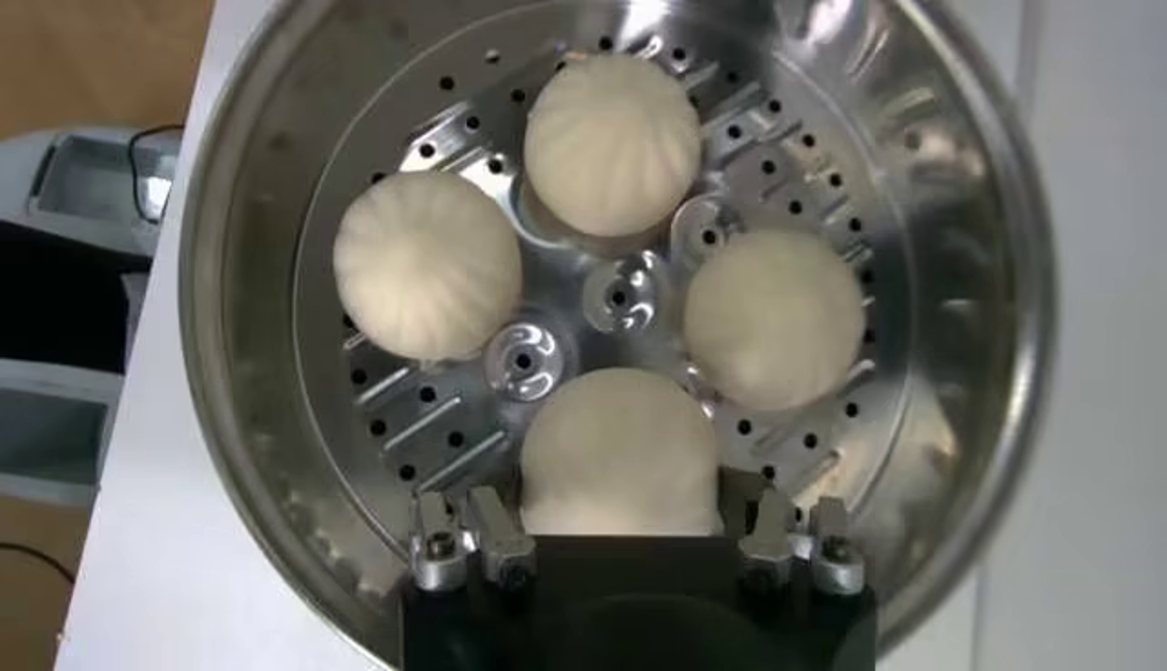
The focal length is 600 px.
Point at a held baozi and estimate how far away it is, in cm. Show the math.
Position in the image: (620, 454)
Endpoints: (522, 452), (717, 452)
Size in the image = 717 - 522 = 195 px
Real size ~ 7.5 cm
Depth = focal length * real size / size in the image = 600 * 7.5 / 195 = 23.1 cm
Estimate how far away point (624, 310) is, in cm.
26.8
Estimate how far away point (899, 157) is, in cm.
26.1
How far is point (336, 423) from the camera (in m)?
0.254
